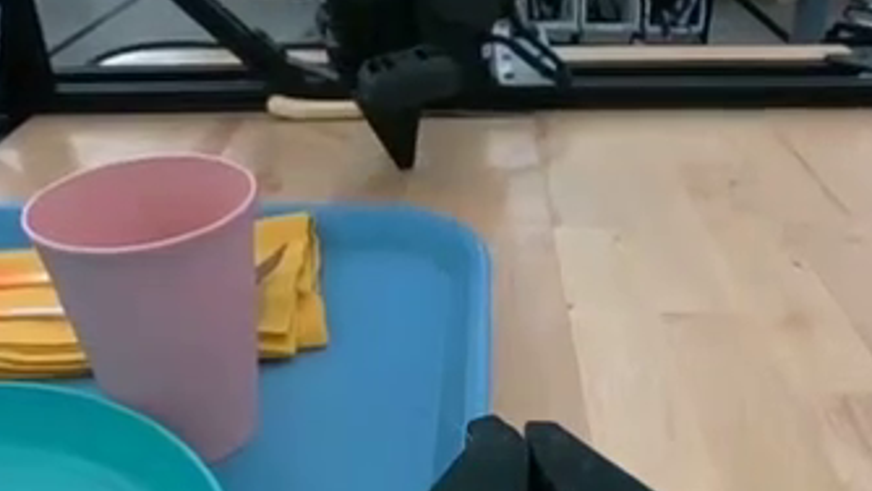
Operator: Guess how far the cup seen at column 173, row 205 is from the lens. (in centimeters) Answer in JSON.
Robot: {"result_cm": 35.4}
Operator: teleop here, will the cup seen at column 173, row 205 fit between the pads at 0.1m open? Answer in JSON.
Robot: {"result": true}
